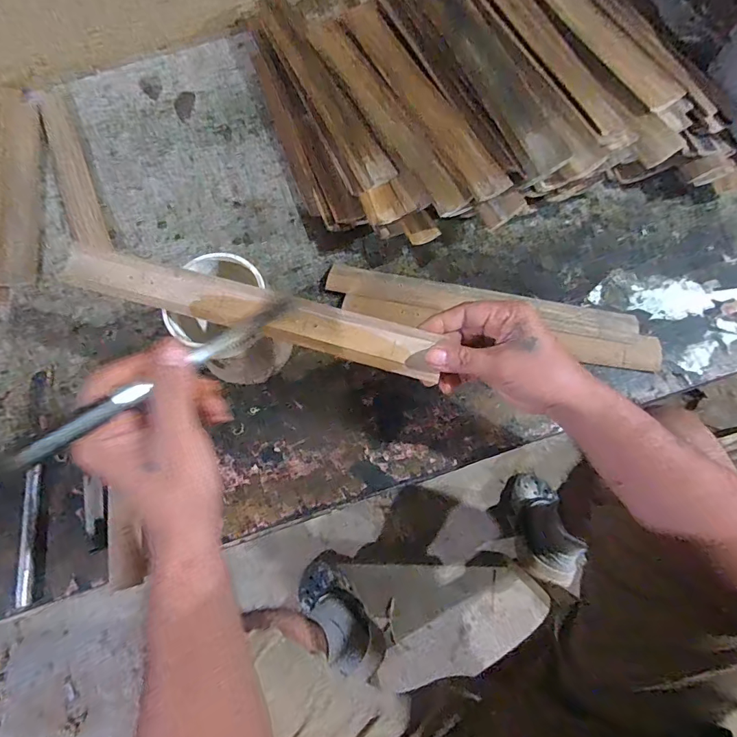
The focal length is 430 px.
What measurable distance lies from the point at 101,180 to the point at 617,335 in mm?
700

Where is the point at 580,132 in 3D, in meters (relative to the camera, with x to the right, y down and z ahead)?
(0.207, -0.230, 0.416)

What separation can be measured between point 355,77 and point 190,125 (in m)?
0.27

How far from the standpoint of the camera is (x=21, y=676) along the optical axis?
2.747ft

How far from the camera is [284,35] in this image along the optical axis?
1.873 ft

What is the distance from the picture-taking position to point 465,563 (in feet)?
2.93

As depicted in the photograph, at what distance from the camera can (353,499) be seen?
435 mm

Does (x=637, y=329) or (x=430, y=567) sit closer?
(x=637, y=329)

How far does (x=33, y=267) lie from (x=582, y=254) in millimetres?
694

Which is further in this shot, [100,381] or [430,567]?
[430,567]

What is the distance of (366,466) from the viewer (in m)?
0.44

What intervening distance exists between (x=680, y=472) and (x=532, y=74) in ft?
1.34

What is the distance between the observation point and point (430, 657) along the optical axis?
0.84 meters

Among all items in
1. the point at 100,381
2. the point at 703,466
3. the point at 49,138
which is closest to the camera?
the point at 100,381

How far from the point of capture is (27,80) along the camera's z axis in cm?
65.5

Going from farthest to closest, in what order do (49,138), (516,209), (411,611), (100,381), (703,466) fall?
(411,611)
(49,138)
(516,209)
(703,466)
(100,381)

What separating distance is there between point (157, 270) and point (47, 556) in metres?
0.31

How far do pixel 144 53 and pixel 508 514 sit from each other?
1.06 m

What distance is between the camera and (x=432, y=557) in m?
0.90

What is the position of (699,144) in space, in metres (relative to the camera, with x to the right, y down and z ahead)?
(0.373, -0.252, 0.480)

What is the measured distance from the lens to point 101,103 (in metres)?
0.64

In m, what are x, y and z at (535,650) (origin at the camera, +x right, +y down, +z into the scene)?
(0.185, 0.313, 0.473)
